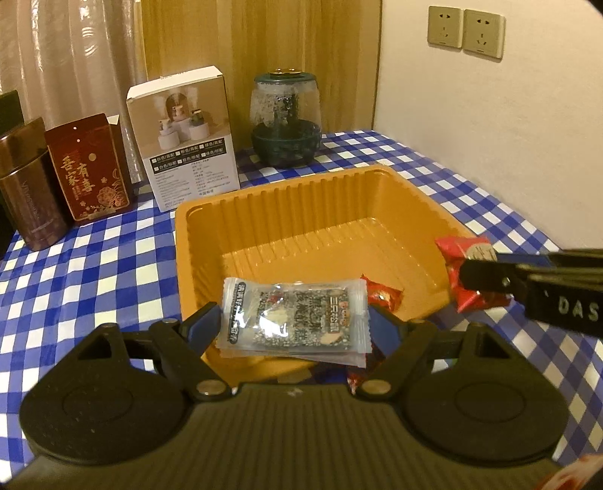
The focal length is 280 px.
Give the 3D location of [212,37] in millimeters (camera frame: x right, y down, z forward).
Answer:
(-140, -344, 377)

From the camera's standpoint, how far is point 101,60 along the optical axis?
80.3cm

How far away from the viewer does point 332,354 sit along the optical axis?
12.9 centimetres

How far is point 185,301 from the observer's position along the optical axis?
18.9 cm

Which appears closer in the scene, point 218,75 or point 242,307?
point 242,307

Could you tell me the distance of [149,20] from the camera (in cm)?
30.7

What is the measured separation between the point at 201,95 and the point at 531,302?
384 millimetres

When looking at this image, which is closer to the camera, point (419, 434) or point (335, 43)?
point (419, 434)

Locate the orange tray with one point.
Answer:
(264, 211)

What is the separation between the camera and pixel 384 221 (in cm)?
35.2

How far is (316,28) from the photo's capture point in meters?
0.444

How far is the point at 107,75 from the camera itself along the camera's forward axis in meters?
0.861

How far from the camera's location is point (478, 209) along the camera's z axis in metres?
0.391

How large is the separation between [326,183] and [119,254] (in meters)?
0.280

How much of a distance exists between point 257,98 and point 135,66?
983mm

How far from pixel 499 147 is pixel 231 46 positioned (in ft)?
1.655

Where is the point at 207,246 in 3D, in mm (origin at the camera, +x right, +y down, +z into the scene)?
(-94, 9, 296)

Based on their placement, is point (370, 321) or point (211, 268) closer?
point (370, 321)
